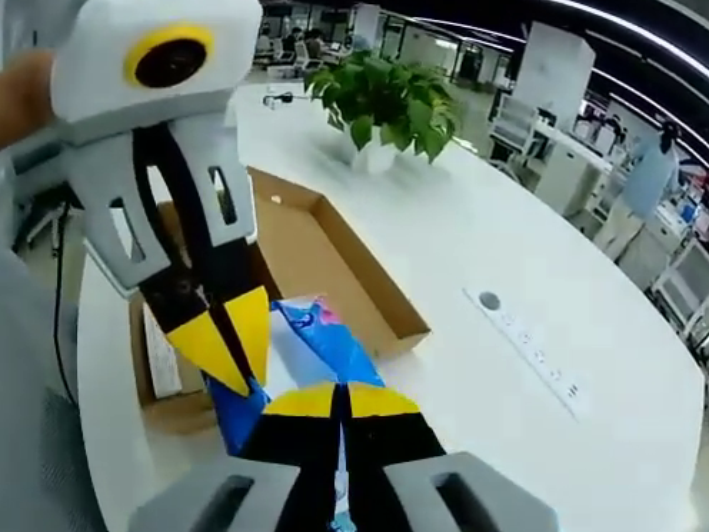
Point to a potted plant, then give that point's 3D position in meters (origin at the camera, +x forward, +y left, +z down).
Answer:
[383,92], at (0.547, -0.064, -0.357)

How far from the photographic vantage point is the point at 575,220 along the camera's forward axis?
102.19 inches

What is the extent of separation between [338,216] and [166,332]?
15.18 inches

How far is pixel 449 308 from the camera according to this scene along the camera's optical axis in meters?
0.436

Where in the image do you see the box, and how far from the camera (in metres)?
(305, 242), 0.432 metres

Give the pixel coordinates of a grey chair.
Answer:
[12, 399]

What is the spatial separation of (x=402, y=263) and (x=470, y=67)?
20.547 feet

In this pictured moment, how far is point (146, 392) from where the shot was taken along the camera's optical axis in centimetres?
19.5

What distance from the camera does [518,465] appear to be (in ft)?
0.862

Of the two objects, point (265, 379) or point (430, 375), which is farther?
point (430, 375)

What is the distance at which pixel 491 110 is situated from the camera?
418.2 centimetres

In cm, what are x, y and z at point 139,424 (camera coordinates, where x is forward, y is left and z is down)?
(22.7, 22.5, 17.3)

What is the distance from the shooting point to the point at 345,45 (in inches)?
205.69

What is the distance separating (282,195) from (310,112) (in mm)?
770

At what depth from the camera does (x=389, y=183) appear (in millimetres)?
698

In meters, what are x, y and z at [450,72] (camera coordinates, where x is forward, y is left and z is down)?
(4.973, -2.009, -3.886)

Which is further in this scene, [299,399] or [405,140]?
[405,140]

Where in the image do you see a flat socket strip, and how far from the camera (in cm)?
(526, 342), 40.8 cm

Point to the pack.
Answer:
(319, 342)

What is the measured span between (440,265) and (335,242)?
189 millimetres

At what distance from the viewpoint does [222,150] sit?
0.374ft

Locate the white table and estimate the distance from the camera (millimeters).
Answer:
(498, 242), 599 millimeters

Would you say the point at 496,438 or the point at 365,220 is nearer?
the point at 496,438
